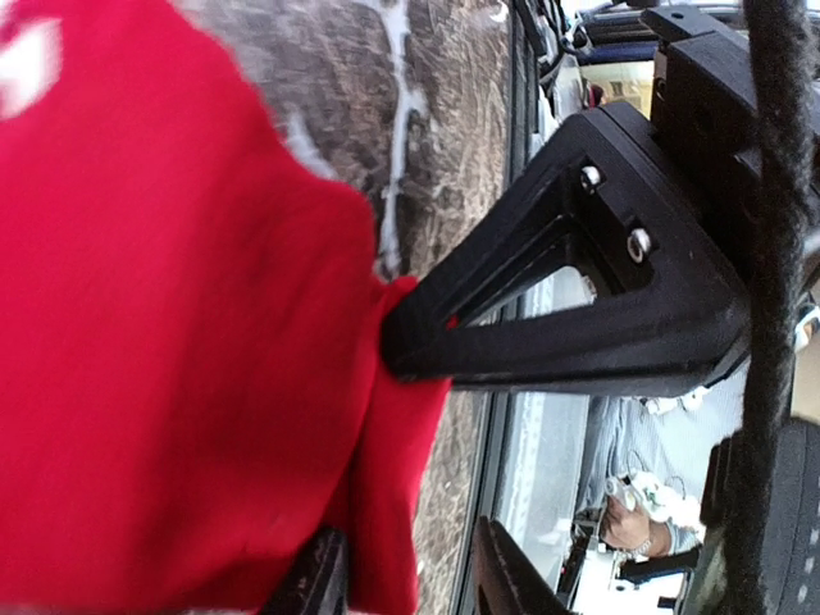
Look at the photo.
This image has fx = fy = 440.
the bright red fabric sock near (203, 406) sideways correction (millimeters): 34 to the left
